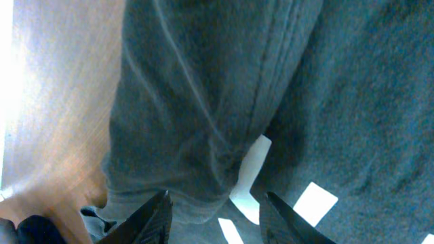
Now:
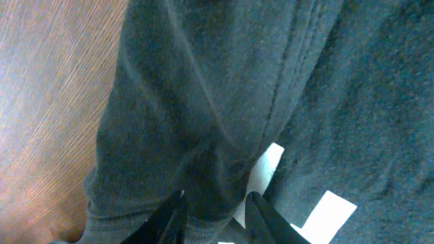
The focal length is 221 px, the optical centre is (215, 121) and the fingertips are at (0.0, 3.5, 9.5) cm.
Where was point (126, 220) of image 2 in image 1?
[137, 195]
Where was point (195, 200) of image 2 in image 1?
[193, 182]
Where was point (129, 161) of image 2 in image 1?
[136, 146]
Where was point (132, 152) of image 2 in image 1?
[138, 138]
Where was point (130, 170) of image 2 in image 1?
[137, 154]
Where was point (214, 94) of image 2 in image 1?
[200, 93]
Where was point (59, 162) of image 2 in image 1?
[85, 140]
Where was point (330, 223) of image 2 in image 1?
[315, 211]
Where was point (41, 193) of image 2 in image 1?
[74, 165]
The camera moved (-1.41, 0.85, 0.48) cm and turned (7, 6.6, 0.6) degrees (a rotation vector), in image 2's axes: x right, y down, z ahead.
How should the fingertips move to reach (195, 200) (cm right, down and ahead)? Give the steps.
In image 1: (193, 182)
Lens distortion: small
Without the rotation = (193, 182) rotated by (-7, -6.6, -0.6) degrees = (166, 214)
Shift in x = 166 - 195 = -29 px
Pixels from centre = 166 - 215 = -49 px
Depth = (focal length · move right - pixels from centre · move ahead) / shift = (221 · (-1.41) - (-49) · 0.48) / (-29) = (-311.61 - (-23.52)) / (-29) = -288.09 / (-29) = 9.9 cm
Right of the camera = (x - centre x) · depth / focal length = (195 - 215) · 9.9 / 221 = -0.9 cm
Down from the camera = (y - centre y) · depth / focal length = (200 - 121) · 9.9 / 221 = 3.5 cm
From the fingertips = (right, down, depth) - fingertips = (-0.9, 3.5, 9.9) - (0.0, 3.5, 9.5) = (-0.9, 0.0, 0.4) cm
Is that point where the fingertips would close? yes
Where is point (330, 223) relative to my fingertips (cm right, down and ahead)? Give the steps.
In image 1: (315, 211)
Lens distortion: small
Without the rotation = (315, 211) rotated by (-7, -6.6, -0.6) degrees = (292, 238)
Shift in x = 292 - 330 = -38 px
Pixels from centre = 292 - 215 = 77 px
Depth = (focal length · move right - pixels from centre · move ahead) / shift = (221 · (-1.41) - 77 · 0.48) / (-38) = (-311.61 - 36.96) / (-38) = -348.57 / (-38) = 9.2 cm
Right of the camera = (x - centre x) · depth / focal length = (330 - 215) · 9.2 / 221 = 4.8 cm
Down from the camera = (y - centre y) · depth / focal length = (223 - 121) · 9.2 / 221 = 4.2 cm
From the fingertips = (right, down, depth) - fingertips = (4.8, 4.2, 9.2) - (0.0, 3.5, 9.5) = (4.8, 0.7, -0.3) cm
Is that point where the fingertips would close? maybe
